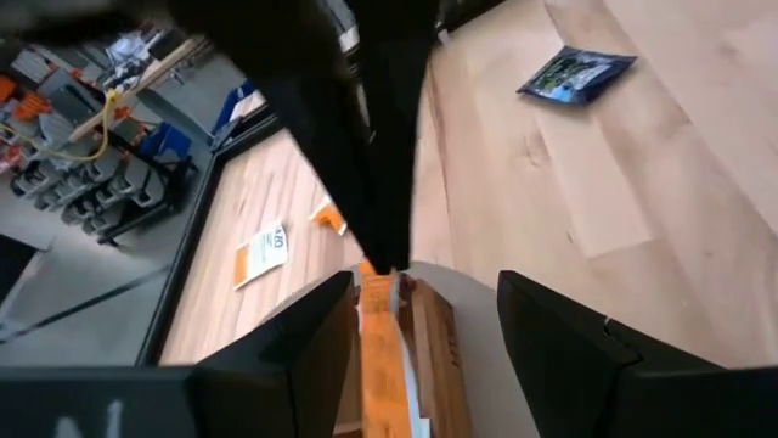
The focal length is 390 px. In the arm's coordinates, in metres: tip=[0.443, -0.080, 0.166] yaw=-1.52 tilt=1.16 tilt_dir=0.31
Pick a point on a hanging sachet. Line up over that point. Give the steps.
Hanging sachet: at (378, 329)
Spot straight below the gripper: (428, 291)
Gap right in the picture ~ -0.015 m
Gap up in the picture ~ -0.007 m
Picture right, in the arm's axes = (cos(yaw), sin(yaw)) = (cos(-1.52), sin(-1.52)) = (0.051, -0.999)
Picture up, in the arm's axes = (-sin(yaw), cos(yaw)) = (0.999, 0.051)
Move = gap right * picture right + gap up * picture up = -0.015 * (0.051, -0.999) + (-0.007) * (0.999, 0.051) = (-0.008, 0.015) m
Target = tip + move = (0.443, -0.080) + (-0.008, 0.015) = (0.435, -0.065) m
Length of the move = sqrt((-0.008)**2 + 0.015**2) = 0.017 m
Lined up to begin with (within 0.02 m)? 0.017 < 0.02, so yes
